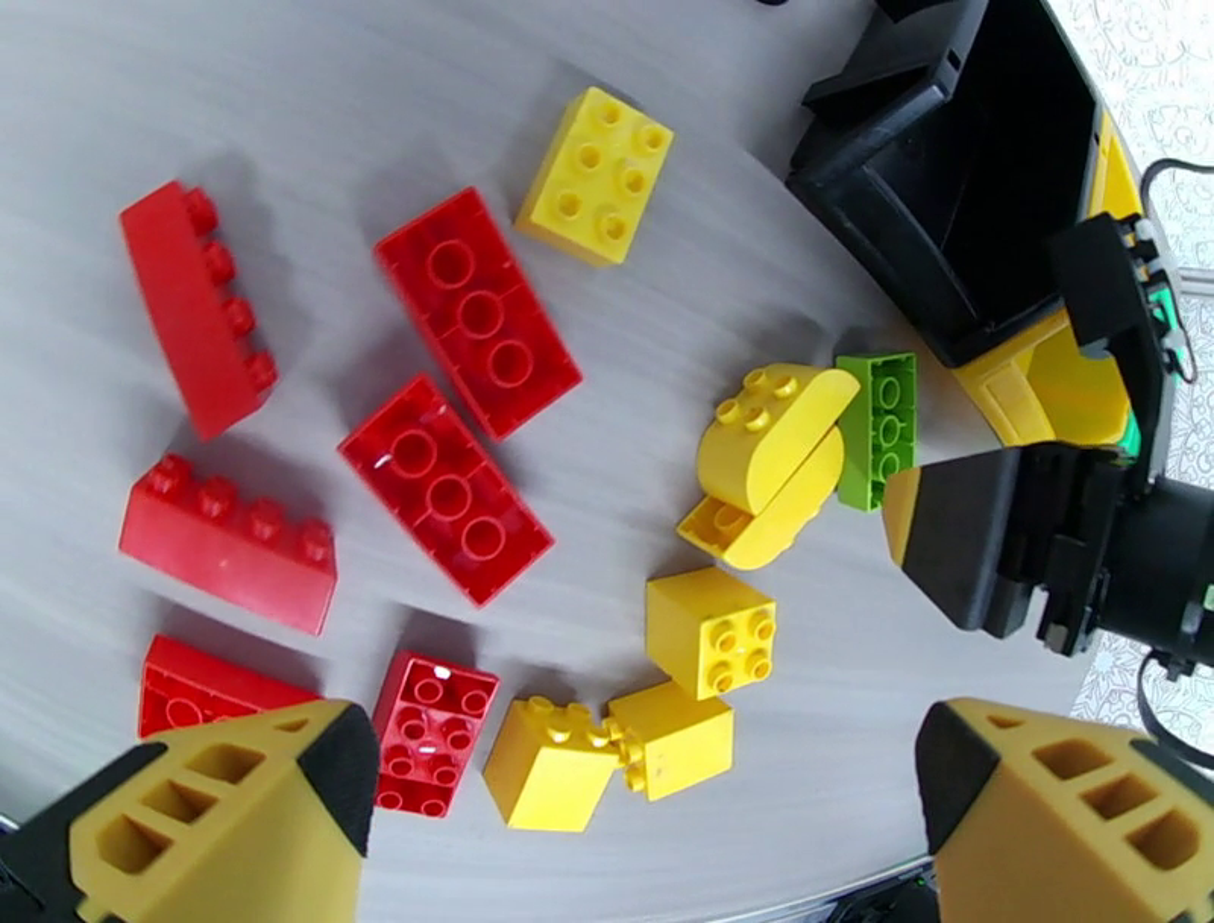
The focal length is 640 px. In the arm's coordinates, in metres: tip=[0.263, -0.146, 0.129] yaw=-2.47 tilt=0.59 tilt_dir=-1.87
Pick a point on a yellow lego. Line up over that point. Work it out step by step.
Yellow lego: at (592, 187)
Where the gripper would land: (460, 562)
Offset right in the image ≈ 0.041 m
Offset up in the image ≈ 0.109 m
Image right, in the arm's axes = (cos(yaw), sin(yaw)) = (cos(-2.47), sin(-2.47)) = (-0.783, -0.622)
Image up, in the arm's axes = (-sin(yaw), cos(yaw)) = (0.622, -0.783)
Move = offset right × image right + offset up × image up = 0.041 × (-0.783, -0.622) + 0.109 × (0.622, -0.783) = (0.036, -0.111) m
Target = tip + move = (0.263, -0.146) + (0.036, -0.111) = (0.299, -0.257) m
Distance to move = √(0.036² + (-0.111)²) = 0.117 m
Lined up to begin with (within 0.02 m)? 0.117 ≥ 0.02, so no
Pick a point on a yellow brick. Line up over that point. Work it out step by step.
Yellow brick: at (550, 767)
Where the gripper would land: (460, 562)
Offset right in the image ≈ 0.021 m
Offset up in the image ≈ -0.074 m
Image right, in the arm's axes = (cos(yaw), sin(yaw)) = (cos(-2.47), sin(-2.47)) = (-0.783, -0.622)
Image up, in the arm's axes = (-sin(yaw), cos(yaw)) = (0.622, -0.783)
Move = offset right × image right + offset up × image up = 0.021 × (-0.783, -0.622) + (-0.074) × (0.622, -0.783) = (-0.062, 0.045) m
Target = tip + move = (0.263, -0.146) + (-0.062, 0.045) = (0.201, -0.101) m
Distance to move = √((-0.062)² + 0.045²) = 0.077 m
Lined up to begin with (within 0.02 m)? 0.077 ≥ 0.02, so no
